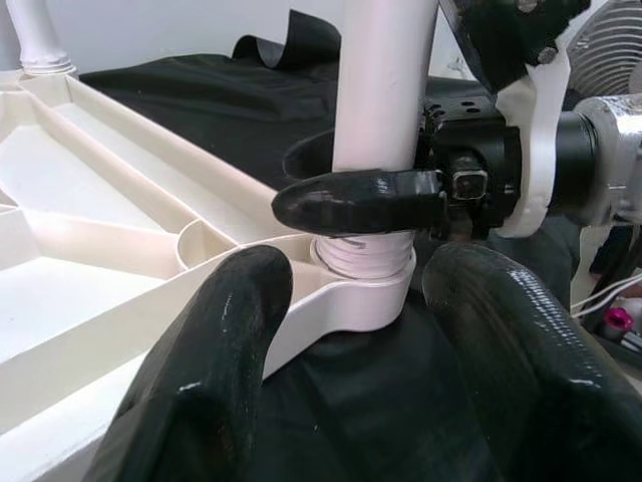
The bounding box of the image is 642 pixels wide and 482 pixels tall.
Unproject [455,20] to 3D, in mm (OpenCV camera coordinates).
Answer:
(45, -74, 136)

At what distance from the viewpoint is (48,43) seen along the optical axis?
1.342 ft

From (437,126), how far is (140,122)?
261 millimetres

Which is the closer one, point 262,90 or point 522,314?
point 522,314

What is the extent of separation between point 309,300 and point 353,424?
2.16 inches

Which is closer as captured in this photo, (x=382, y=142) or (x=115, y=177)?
(x=382, y=142)

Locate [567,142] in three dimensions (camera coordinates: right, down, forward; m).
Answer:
(0.095, -0.038, 0.156)

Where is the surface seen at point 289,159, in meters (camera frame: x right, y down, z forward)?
(-0.017, -0.041, 0.206)

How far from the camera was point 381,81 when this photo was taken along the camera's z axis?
0.14 meters

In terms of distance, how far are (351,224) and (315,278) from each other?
47 millimetres

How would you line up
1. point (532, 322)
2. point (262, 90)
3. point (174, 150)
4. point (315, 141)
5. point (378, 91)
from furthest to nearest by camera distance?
point (262, 90) > point (174, 150) > point (315, 141) > point (378, 91) > point (532, 322)

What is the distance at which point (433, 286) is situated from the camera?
0.321 ft

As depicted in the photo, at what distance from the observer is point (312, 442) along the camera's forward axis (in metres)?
0.16

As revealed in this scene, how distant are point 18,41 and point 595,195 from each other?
0.56 metres

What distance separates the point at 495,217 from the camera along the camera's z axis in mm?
160

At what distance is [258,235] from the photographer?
235mm

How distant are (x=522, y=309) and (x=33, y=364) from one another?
0.14 m

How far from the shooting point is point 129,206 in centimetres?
25.5

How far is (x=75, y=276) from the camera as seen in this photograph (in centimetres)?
20.2

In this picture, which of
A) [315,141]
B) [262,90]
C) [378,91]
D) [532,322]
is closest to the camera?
[532,322]

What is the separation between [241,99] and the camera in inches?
17.65

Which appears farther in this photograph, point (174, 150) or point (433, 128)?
point (174, 150)

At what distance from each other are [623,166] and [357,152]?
0.10 meters
